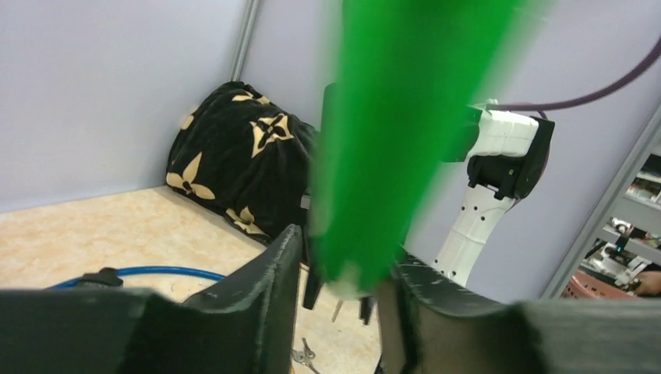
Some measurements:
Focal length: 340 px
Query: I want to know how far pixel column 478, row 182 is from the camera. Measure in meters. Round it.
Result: 0.53 m
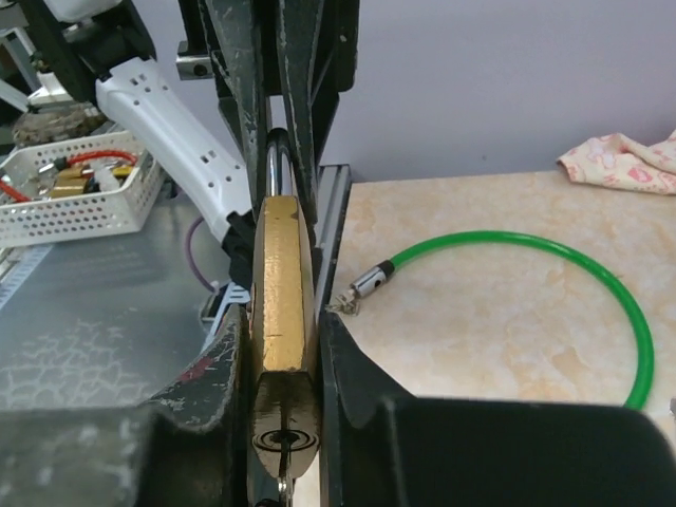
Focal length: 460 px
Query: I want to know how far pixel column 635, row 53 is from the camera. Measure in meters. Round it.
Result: 0.60 m
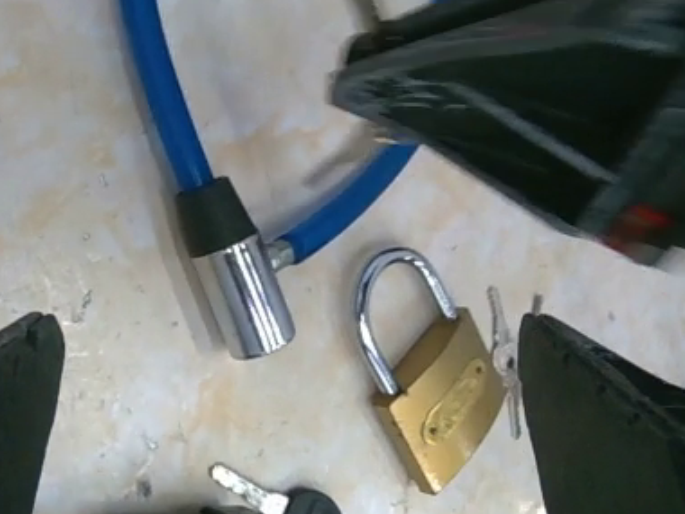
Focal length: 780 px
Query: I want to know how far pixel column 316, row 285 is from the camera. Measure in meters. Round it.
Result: 0.31 m
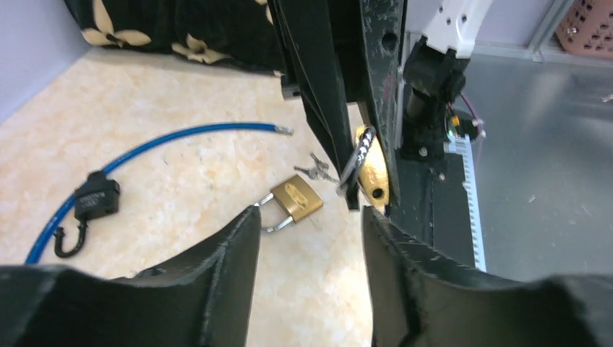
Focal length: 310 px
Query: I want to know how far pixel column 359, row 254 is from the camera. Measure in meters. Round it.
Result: 0.42 m
